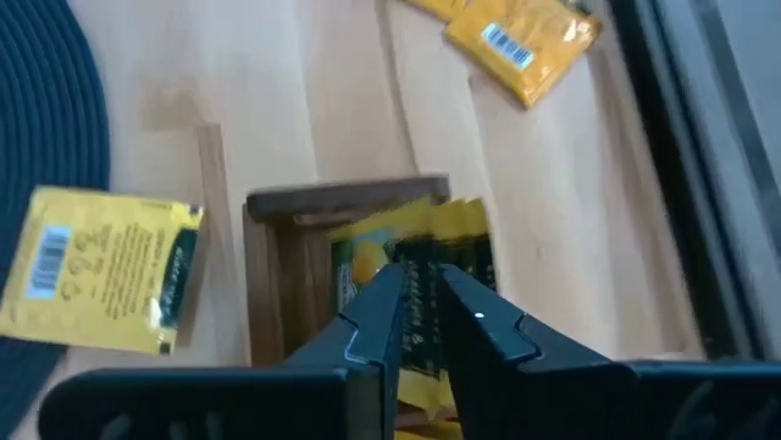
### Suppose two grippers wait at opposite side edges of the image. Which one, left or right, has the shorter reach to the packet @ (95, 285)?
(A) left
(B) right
(A) left

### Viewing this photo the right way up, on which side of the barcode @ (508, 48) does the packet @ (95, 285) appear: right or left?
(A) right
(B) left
(B) left

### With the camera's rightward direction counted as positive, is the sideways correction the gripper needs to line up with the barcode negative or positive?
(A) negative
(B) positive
(B) positive

